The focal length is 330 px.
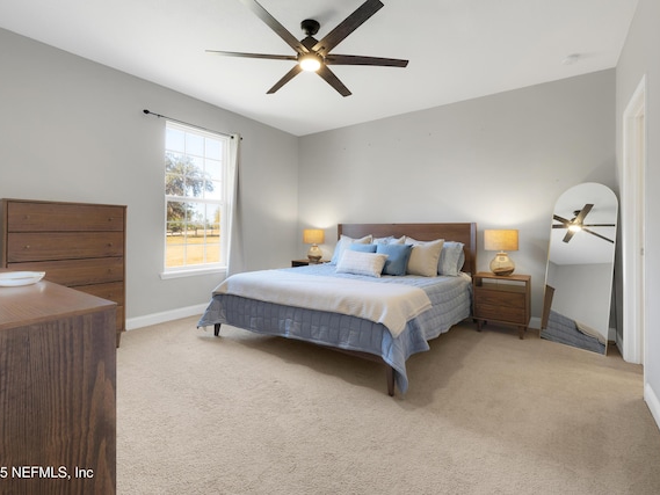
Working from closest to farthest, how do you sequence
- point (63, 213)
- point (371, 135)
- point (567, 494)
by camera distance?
point (567, 494) < point (63, 213) < point (371, 135)

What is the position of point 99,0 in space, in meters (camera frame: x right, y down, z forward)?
(-1.68, -1.80, 2.47)

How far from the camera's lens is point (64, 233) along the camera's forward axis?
285 cm

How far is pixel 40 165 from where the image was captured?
308 centimetres

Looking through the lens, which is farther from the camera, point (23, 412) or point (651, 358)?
point (651, 358)

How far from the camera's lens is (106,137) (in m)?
3.48

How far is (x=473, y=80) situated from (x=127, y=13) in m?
3.28

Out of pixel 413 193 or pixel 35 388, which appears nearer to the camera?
pixel 35 388

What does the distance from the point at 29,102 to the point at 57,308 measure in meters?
3.42

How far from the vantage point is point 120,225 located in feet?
10.5

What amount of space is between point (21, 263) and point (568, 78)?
537 cm

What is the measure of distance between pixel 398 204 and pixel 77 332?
436cm

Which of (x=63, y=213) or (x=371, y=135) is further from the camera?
(x=371, y=135)

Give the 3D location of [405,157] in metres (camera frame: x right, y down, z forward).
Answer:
(1.06, -1.27, 4.64)

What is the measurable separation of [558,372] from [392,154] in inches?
130

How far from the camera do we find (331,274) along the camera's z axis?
364 cm

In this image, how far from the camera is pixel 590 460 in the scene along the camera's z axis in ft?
5.16

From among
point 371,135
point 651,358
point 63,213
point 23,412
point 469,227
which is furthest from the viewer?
point 371,135

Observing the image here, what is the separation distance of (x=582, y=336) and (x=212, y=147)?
4.79 meters

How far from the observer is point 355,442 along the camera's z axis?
1733 millimetres

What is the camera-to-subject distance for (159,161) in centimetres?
392

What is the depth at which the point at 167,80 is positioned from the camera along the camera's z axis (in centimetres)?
375

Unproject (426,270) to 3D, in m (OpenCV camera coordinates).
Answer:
(1.07, 0.26, 3.67)
